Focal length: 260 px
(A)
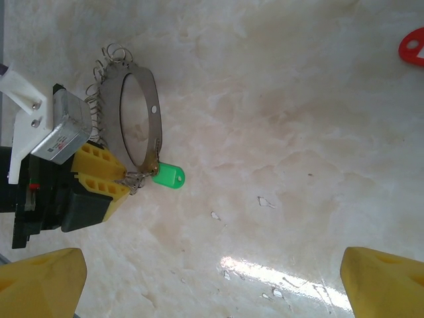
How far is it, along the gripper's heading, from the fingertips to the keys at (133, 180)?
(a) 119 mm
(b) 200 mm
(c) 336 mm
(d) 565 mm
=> (b) 200 mm
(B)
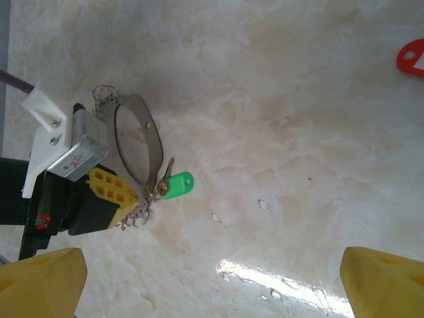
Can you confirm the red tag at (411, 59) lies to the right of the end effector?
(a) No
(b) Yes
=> (b) Yes
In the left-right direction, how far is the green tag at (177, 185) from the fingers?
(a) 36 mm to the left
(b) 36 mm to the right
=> (a) 36 mm to the left
